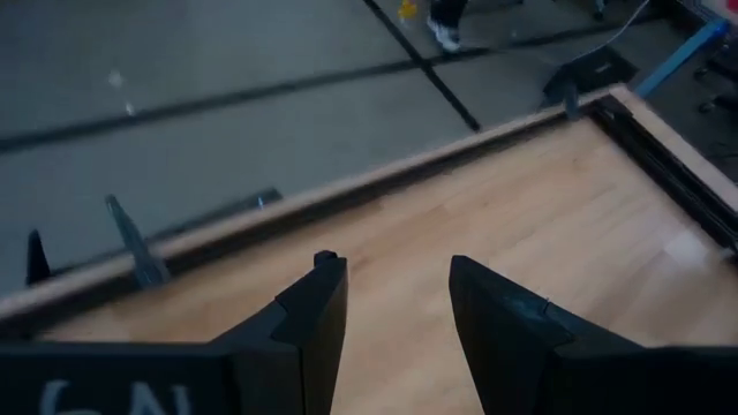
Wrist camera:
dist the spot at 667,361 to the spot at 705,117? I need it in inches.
134.3 in
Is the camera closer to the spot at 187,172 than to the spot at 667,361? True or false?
false
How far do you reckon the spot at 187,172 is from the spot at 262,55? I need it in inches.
30.3 in
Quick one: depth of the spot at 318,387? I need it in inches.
2.8 in
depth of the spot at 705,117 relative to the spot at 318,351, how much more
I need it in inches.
96.6 in
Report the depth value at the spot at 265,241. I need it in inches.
16.0 in
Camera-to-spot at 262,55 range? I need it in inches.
71.6 in
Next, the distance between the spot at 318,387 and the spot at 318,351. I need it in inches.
0.3 in
